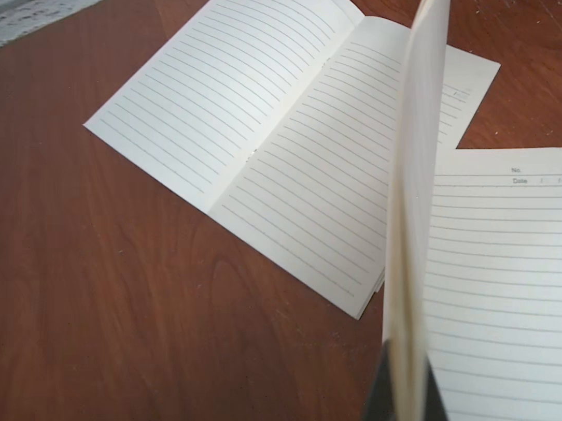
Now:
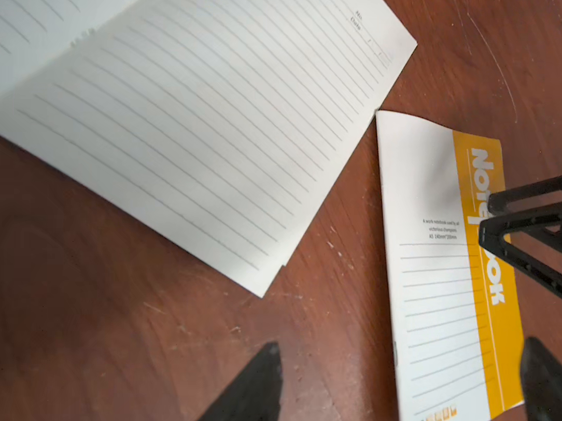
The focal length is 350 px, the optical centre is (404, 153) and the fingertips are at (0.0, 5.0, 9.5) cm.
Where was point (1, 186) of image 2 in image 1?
[215, 246]
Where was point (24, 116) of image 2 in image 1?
[224, 208]
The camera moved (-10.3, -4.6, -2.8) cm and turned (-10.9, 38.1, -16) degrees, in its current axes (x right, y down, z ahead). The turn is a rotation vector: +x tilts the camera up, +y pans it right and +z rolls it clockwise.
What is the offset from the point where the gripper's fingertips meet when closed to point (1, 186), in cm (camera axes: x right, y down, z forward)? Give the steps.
Match in image 1: (215, 246)
Lens distortion: small
Without the rotation = (215, 246) rotated by (10.9, -38.1, 16) degrees = (-421, 64)
Shift in x = -421 - 1 = -422 px
Pixels from centre = -421 - 404 = -825 px
Depth = (focal length * move right - pixels from centre * move ahead) / shift = (350 * (-10.3) - (-825) * (-2.8)) / (-422) = (-3605 - 2310) / (-422) = -5915 / (-422) = 14.0 cm
Right of the camera = (x - centre x) * depth / focal length = (1 - 404) * 14.0 / 350 = -16.1 cm
Down from the camera = (y - centre y) * depth / focal length = (186 - 153) * 14.0 / 350 = 1.3 cm
Offset = (right, down, depth) - fingertips = (-16.1, 1.3, 14.0) - (0.0, 5.0, 9.5) = (-16.1, -3.7, 4.5) cm
Between the fingers? no
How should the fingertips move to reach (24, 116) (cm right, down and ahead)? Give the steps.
Match in image 1: (224, 208)
Lens distortion: small
Without the rotation = (224, 208) rotated by (10.9, -38.1, 16) degrees = (-367, -9)
Shift in x = -367 - 24 = -391 px
Pixels from centre = -367 - 404 = -771 px
Depth = (focal length * move right - pixels from centre * move ahead) / shift = (350 * (-10.3) - (-771) * (-2.8)) / (-391) = (-3605 - 2158.8) / (-391) = -5763.8 / (-391) = 14.7 cm
Right of the camera = (x - centre x) * depth / focal length = (24 - 404) * 14.7 / 350 = -16.0 cm
Down from the camera = (y - centre y) * depth / focal length = (116 - 153) * 14.7 / 350 = -1.6 cm
Offset = (right, down, depth) - fingertips = (-16.0, -1.6, 14.7) - (0.0, 5.0, 9.5) = (-16.0, -6.6, 5.2) cm
Between the fingers? no
